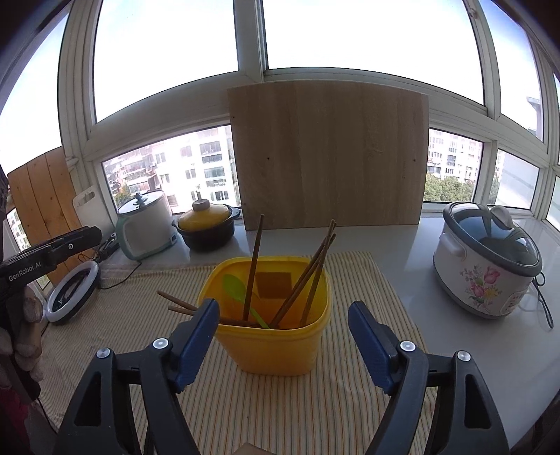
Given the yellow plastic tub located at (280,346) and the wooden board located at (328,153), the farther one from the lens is the wooden board.
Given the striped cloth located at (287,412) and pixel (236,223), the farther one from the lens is pixel (236,223).
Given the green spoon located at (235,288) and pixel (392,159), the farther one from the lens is pixel (392,159).
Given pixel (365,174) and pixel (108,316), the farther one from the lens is pixel (365,174).
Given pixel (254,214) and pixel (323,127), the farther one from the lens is pixel (254,214).
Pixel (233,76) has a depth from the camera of 438 millimetres.
